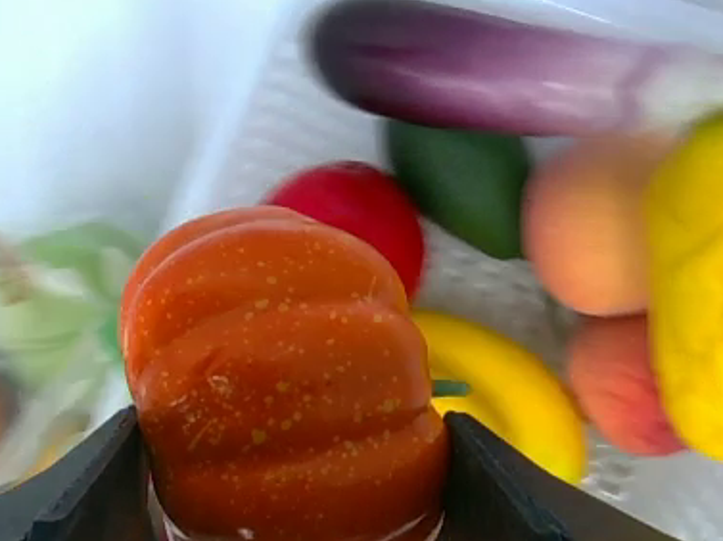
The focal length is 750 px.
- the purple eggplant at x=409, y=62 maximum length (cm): 14.6
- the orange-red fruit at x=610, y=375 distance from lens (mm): 291
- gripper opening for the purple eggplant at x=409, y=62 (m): 0.034
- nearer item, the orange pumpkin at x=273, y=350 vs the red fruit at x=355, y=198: orange pumpkin
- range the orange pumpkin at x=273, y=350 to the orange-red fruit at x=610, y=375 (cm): 21.2
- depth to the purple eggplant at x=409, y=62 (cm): 26.8
